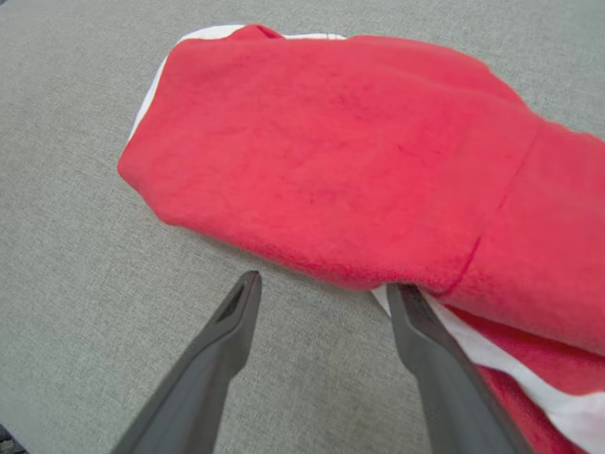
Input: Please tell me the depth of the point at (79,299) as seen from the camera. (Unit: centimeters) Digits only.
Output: 17.8
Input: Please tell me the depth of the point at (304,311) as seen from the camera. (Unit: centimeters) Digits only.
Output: 14.6
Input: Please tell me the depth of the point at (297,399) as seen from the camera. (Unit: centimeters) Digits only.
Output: 13.4
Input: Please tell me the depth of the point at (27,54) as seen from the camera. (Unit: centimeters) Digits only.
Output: 29.6
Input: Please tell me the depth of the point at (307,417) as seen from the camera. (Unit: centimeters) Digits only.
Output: 13.1
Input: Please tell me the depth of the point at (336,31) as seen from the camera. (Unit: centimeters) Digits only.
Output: 23.2
